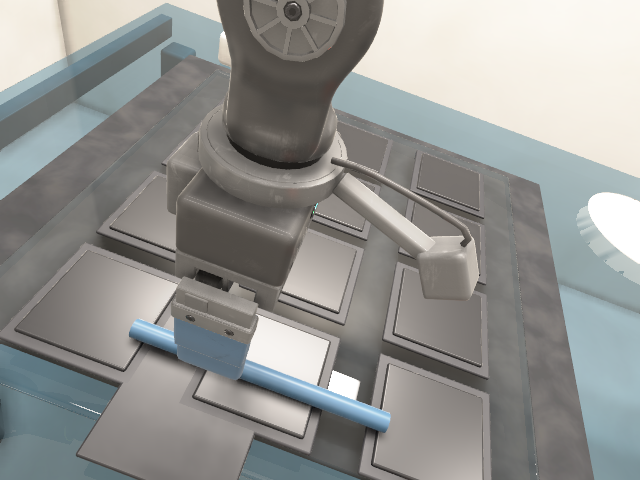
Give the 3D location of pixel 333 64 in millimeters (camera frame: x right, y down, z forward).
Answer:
(5, -61, 153)

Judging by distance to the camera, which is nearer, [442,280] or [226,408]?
[442,280]

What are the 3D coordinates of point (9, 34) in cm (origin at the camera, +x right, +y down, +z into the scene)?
(-95.6, -63.3, 135.8)

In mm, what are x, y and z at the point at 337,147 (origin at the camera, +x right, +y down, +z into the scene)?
(9, -45, 214)

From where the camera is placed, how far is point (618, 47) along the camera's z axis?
117.4 centimetres

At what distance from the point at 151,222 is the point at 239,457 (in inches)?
9.58

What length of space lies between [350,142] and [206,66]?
0.281 meters

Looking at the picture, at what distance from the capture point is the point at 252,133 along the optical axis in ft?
0.584

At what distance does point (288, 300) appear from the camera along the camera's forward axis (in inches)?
16.79

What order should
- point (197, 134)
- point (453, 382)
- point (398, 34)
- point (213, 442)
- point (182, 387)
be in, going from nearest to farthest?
point (197, 134) < point (213, 442) < point (182, 387) < point (453, 382) < point (398, 34)

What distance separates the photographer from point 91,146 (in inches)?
20.65

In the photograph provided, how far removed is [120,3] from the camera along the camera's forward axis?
1.442 m

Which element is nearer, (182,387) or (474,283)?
(474,283)

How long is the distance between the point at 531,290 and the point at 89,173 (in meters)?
0.540

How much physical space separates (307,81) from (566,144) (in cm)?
146.6

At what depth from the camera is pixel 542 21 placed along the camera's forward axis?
3.868ft

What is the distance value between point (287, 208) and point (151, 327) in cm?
21.9

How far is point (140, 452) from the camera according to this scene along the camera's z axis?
308 mm

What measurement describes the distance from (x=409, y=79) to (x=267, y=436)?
4.134 ft

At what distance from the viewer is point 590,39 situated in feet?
3.866

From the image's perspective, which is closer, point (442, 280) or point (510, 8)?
point (442, 280)

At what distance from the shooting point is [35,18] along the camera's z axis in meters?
1.431

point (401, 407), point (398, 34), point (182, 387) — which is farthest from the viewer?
point (398, 34)
